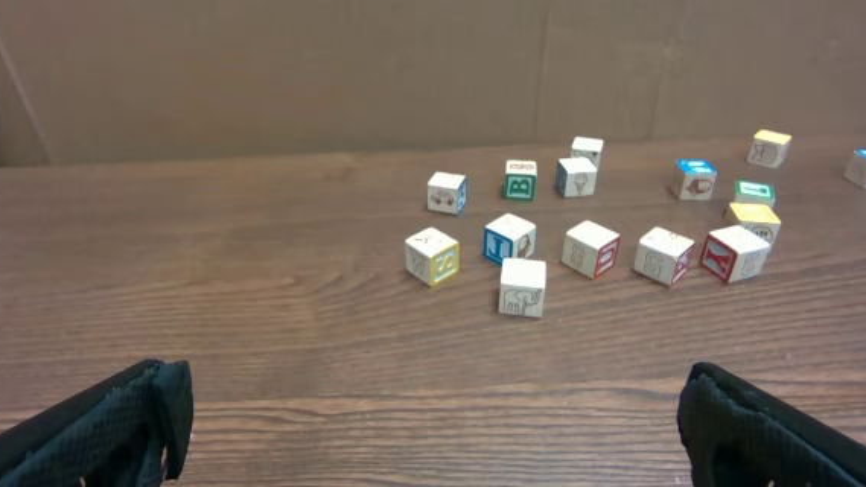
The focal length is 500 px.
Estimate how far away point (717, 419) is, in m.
0.082
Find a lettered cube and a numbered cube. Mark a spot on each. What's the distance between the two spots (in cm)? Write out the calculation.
Lettered cube: at (664, 253), depth ≈ 36.5 cm
Numbered cube: at (431, 245), depth ≈ 38.1 cm
Offset in the image plane ≈ 17.2 cm
Depth offset = 38.1 - 36.5 = 1.6 cm
Total distance = √(offset in the image plane² + depth offset²) = √(17.2² + 1.6²) = 17.3 cm
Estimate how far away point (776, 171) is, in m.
0.536
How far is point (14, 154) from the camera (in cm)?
67.5
